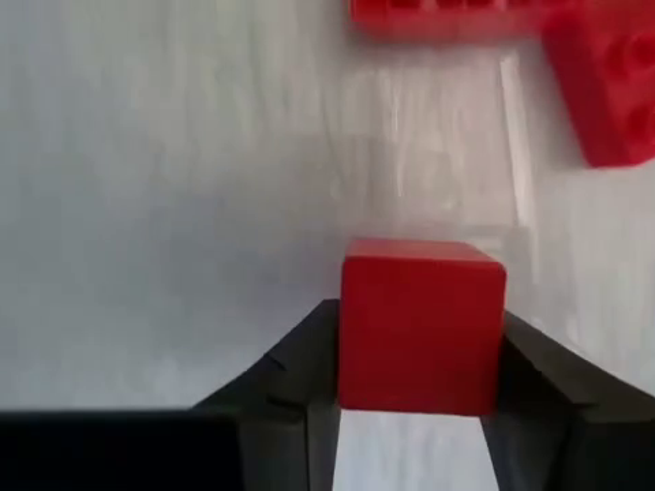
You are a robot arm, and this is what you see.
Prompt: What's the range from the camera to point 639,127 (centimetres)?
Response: Maybe 9.5 cm.

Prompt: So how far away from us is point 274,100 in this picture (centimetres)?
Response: It's about 11.5 cm away.

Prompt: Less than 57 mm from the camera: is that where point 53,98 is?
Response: no

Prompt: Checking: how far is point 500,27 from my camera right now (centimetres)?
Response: Point 500,27 sits about 10.1 cm away.

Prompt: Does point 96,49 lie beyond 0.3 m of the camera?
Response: no

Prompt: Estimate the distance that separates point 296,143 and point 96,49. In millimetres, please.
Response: Around 55 mm.

